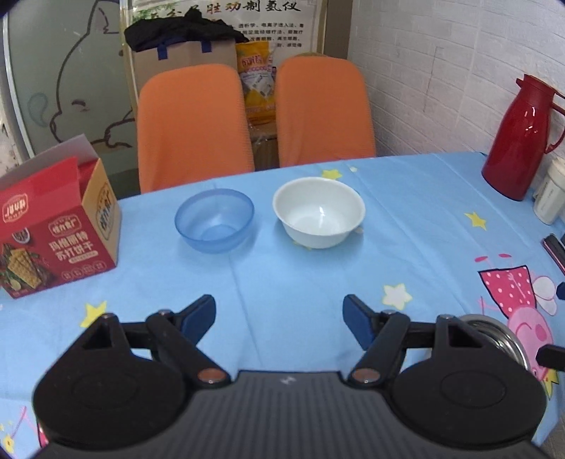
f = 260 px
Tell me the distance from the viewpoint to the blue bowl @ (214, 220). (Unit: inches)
14.3 in
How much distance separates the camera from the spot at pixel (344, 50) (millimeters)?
1113 mm
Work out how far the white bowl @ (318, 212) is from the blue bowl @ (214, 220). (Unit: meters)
0.149 m
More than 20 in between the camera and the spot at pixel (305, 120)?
yep
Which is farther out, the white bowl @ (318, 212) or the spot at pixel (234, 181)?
the spot at pixel (234, 181)
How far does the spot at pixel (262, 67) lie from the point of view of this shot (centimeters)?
101.2 cm
